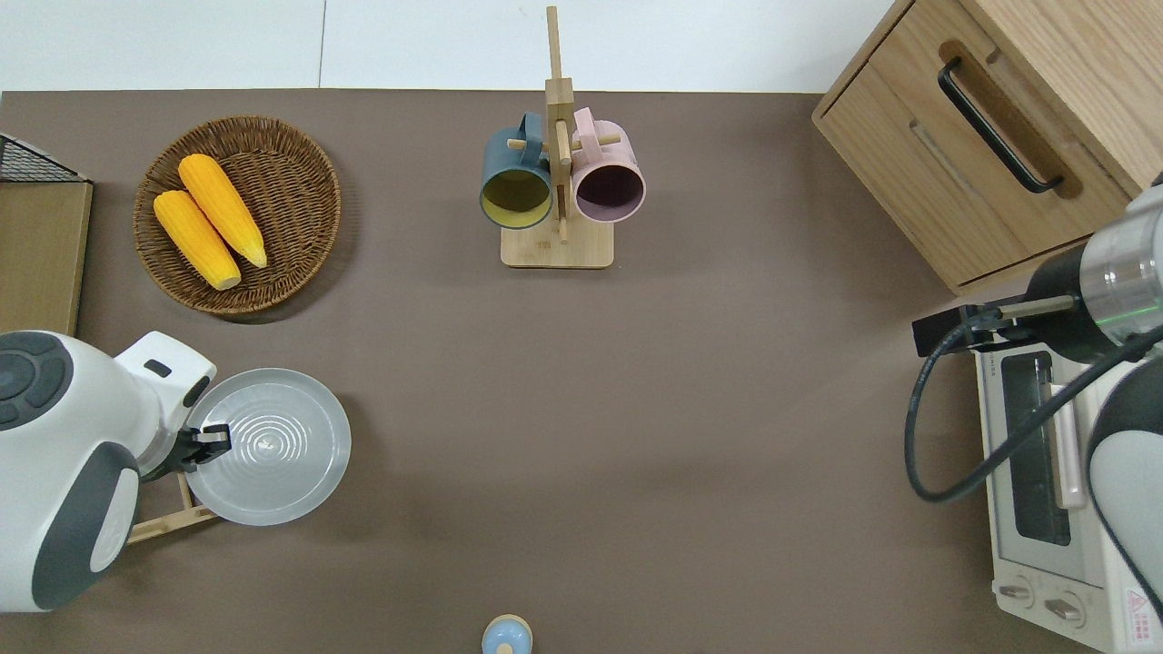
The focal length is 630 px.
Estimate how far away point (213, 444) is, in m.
0.642
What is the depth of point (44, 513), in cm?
38.8
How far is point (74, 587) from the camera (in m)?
0.405
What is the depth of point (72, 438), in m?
0.400
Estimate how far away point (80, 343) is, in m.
0.417
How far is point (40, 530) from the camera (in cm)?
38.5
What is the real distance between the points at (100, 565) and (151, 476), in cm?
15.3
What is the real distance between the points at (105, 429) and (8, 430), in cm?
6.2
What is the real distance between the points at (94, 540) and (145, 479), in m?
0.176
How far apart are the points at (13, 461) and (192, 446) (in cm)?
23.8
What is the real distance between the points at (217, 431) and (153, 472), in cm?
8.6
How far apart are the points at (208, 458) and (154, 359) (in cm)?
16.5
